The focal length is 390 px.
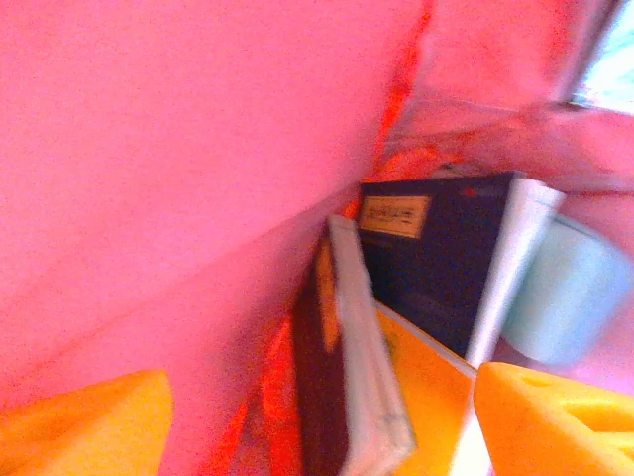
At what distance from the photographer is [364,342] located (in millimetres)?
228

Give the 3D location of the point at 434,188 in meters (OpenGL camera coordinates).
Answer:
(0.076, 0.032, -0.255)

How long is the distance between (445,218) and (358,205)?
0.350 feet

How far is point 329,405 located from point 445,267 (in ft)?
0.363

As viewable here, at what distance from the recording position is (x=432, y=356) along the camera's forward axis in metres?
0.190

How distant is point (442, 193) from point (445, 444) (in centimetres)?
14.3

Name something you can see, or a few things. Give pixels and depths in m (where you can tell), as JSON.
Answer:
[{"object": "yellow-orange book", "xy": [427, 398], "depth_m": 0.186}, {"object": "dark navy book", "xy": [436, 257], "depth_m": 0.232}, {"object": "mint pencil case", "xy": [569, 288]}]

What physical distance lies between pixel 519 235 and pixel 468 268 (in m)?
0.031

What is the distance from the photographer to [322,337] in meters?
0.274

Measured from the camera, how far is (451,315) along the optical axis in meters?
0.206

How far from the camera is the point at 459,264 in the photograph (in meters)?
0.214

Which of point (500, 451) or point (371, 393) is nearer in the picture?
point (500, 451)

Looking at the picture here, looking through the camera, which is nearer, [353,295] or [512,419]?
[512,419]

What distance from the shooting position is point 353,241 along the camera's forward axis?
295 millimetres

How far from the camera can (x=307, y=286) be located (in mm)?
331

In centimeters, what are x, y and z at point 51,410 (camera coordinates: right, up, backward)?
(-5.0, -3.2, -7.2)

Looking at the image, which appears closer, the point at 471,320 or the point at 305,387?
the point at 471,320

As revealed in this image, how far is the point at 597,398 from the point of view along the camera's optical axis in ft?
0.234
